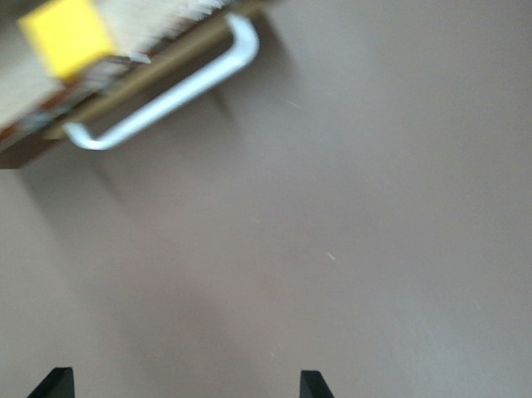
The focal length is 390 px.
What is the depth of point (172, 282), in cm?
49.9
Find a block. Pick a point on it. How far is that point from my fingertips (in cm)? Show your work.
Where the fingertips would meet: pixel (190, 379), depth: about 16.4 cm
Block: pixel (66, 34), depth: about 29.1 cm
Forward = object depth - fingertip depth = 29.1 - 16.4 = 12.7 cm
Right of the fingertips: about -10.4 cm
Down from the fingertips: about -21.7 cm
Straight-line distance = sqrt(forward^2 + right^2 + down^2) = sqrt(12.7^2 + (-10.4)^2 + (-21.7)^2) = 27.2 cm
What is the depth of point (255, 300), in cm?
49.6
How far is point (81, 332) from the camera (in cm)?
51.8
